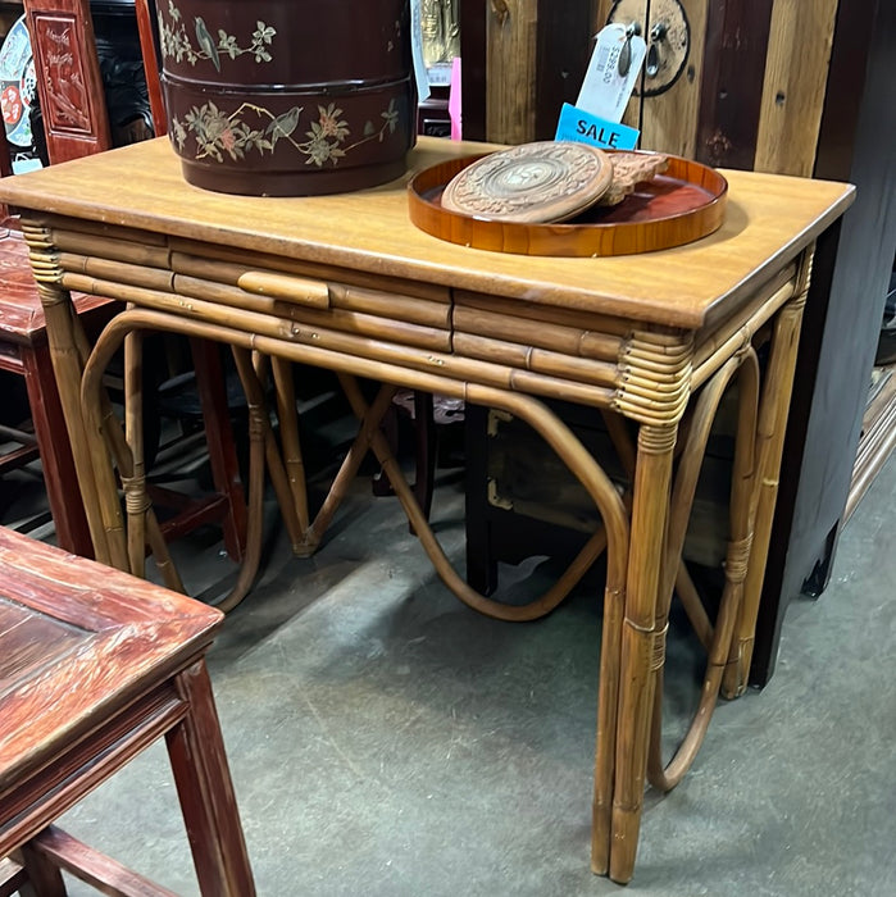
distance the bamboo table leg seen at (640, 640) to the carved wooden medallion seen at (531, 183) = 0.6 m.
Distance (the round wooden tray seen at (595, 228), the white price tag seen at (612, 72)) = 0.4 m.
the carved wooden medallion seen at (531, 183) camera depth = 1.8 m.
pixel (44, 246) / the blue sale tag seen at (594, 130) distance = 0.7 m.
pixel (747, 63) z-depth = 1.9 m.
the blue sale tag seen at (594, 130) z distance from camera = 2.0 m.
